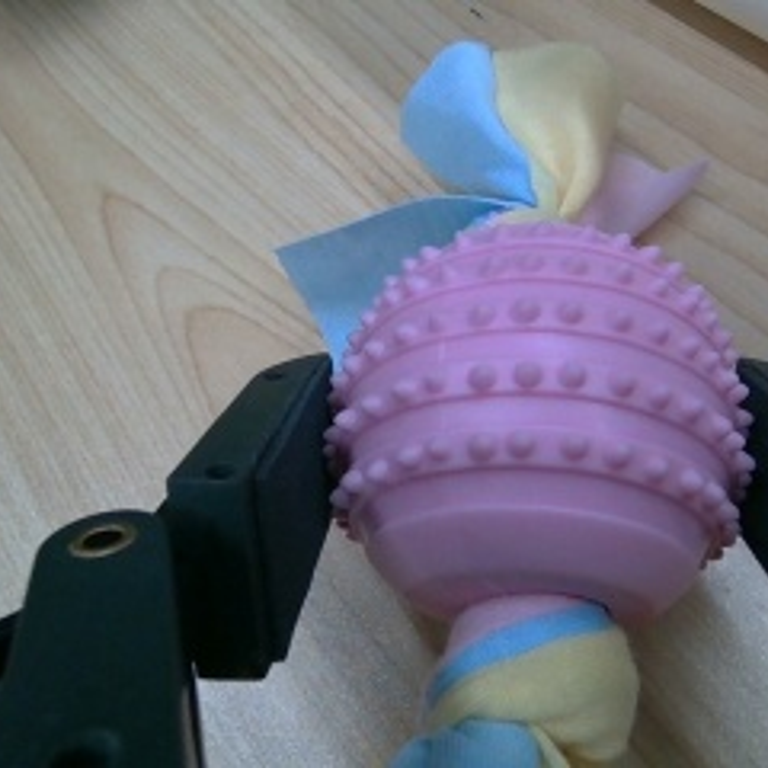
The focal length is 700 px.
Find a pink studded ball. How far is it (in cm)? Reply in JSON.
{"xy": [536, 440], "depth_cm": 6.9}
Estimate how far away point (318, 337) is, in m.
0.14
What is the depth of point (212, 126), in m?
0.18
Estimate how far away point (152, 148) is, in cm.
17.6
